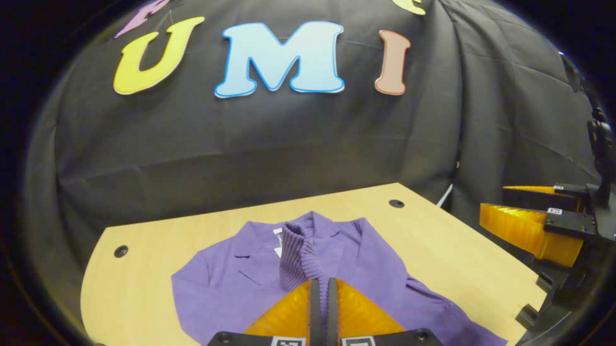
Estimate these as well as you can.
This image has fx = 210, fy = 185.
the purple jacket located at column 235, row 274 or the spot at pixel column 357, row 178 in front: the purple jacket located at column 235, row 274
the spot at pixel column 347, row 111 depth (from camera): 642 millimetres
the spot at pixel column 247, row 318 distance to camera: 222 millimetres
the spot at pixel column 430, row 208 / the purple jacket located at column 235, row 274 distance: 646 millimetres
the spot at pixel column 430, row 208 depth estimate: 595 millimetres
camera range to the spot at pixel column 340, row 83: 600 millimetres
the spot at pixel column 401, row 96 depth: 687 millimetres
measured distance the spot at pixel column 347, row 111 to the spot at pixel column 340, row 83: 110 millimetres
